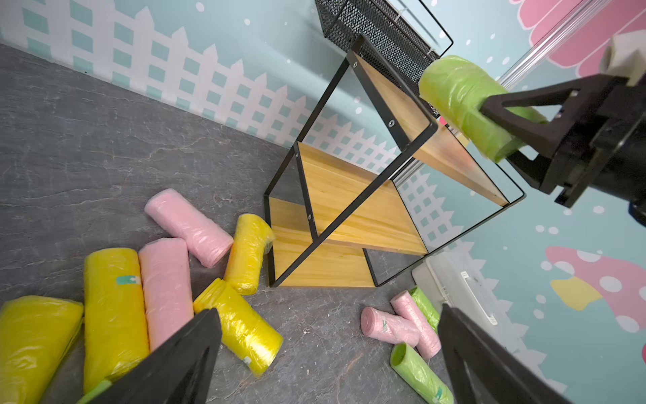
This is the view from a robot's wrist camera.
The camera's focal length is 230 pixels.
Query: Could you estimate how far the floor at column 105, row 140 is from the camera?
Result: Roughly 40.2 centimetres from the viewpoint.
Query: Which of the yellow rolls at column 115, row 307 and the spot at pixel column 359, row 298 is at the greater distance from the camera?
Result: The spot at pixel column 359, row 298 lies farther out.
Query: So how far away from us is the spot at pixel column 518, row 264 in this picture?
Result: Roughly 65.2 centimetres from the viewpoint.
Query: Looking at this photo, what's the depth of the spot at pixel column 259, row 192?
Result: The camera is 54.4 centimetres from the spot at pixel column 259, row 192.
